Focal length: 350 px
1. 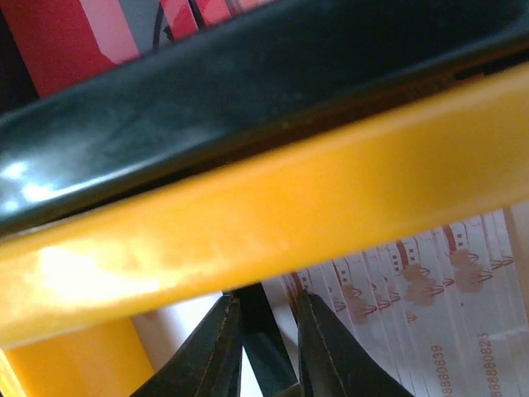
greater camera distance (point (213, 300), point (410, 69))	point (213, 300)
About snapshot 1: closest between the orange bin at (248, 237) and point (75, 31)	the orange bin at (248, 237)
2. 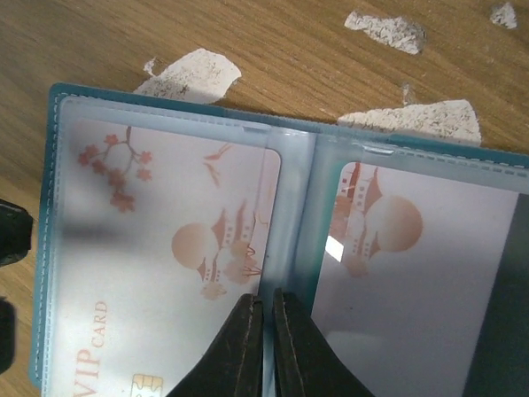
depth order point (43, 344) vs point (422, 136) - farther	point (43, 344)
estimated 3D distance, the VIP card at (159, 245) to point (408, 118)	7.3 centimetres
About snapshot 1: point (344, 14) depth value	2.6 centimetres
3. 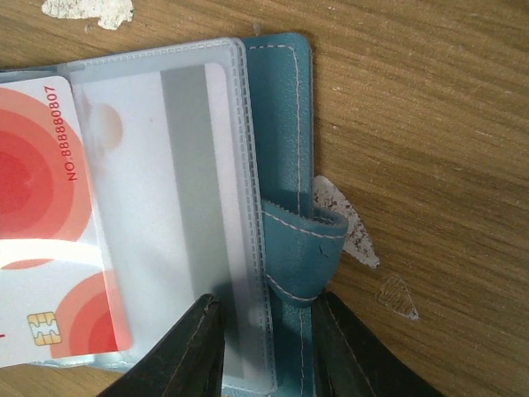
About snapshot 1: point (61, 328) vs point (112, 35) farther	point (112, 35)
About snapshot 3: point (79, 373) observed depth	13.1 centimetres
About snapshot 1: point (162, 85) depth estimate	2.9 centimetres
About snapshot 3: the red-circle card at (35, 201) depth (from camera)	10.2 centimetres
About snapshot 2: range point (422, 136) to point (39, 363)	13.0 centimetres
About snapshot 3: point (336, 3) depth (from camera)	8.3 centimetres
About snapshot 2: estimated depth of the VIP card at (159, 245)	9.6 centimetres
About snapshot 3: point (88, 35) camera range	10.6 centimetres
